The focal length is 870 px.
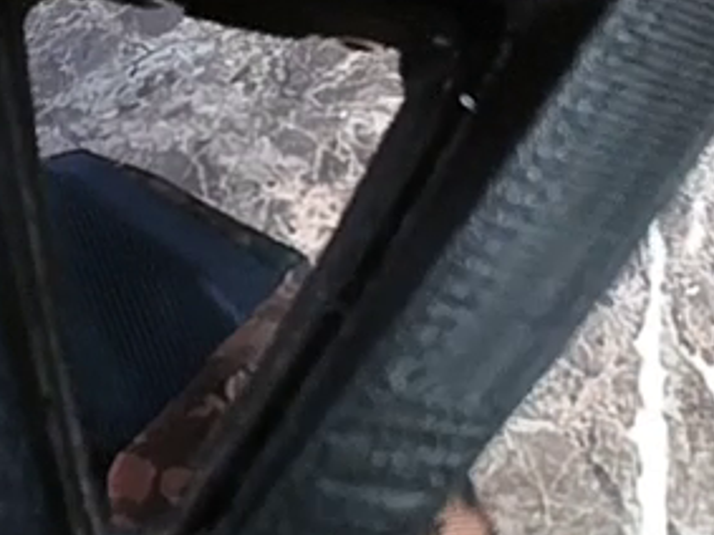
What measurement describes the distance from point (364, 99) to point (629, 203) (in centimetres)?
14.7

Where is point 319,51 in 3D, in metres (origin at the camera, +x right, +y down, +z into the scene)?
(-0.008, -0.050, 0.198)

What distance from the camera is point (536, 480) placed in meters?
0.13

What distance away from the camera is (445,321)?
0.146ft

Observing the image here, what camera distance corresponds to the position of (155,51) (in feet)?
0.64

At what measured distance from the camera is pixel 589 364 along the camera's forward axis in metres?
0.15

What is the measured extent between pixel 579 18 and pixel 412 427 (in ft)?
0.08

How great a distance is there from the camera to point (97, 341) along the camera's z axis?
137 mm

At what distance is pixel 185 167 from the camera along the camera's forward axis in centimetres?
17.1

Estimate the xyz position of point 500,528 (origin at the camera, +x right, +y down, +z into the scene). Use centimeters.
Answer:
(2.3, 3.9, 12.7)

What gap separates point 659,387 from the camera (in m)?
0.14

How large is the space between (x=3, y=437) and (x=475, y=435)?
26mm

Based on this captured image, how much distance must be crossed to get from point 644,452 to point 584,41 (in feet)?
0.36

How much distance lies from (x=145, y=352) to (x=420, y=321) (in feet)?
0.33

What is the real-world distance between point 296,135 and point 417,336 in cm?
13.9

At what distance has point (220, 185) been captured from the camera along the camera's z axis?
0.17 m

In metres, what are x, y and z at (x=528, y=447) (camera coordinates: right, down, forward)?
(0.028, 0.028, 0.136)

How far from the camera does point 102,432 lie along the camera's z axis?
0.414ft
